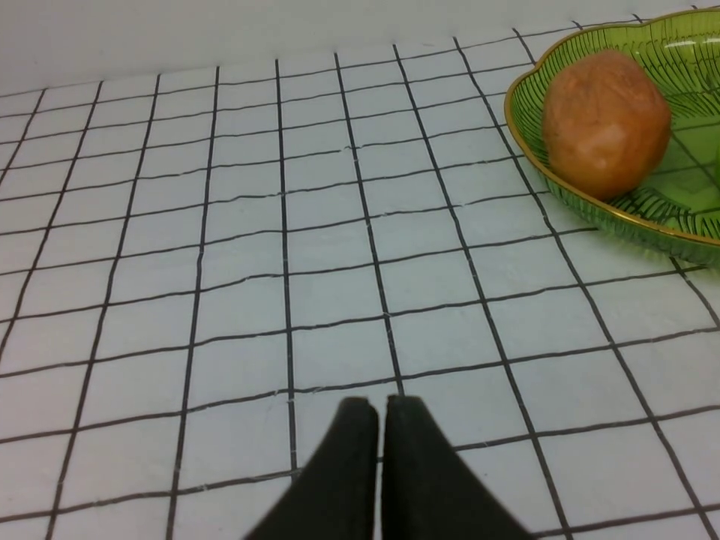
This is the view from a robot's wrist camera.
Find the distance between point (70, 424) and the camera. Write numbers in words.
twenty-eight centimetres

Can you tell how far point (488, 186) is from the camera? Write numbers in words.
thirty-eight centimetres

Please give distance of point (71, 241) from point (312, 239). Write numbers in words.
fourteen centimetres

